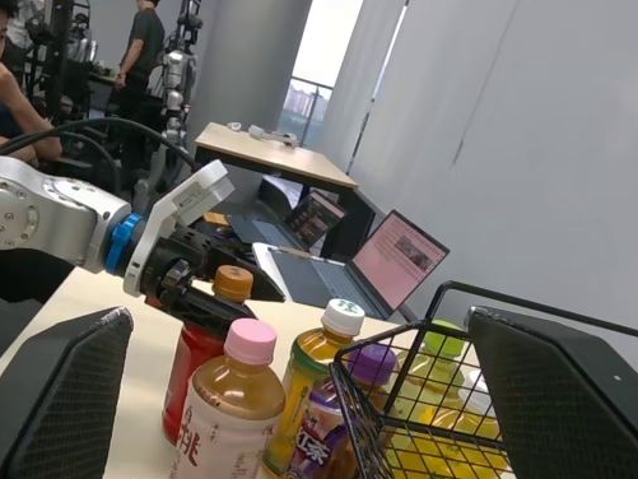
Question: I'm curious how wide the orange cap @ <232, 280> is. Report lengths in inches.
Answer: About 1.1 inches

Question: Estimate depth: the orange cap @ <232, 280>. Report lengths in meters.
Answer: About 0.369 meters

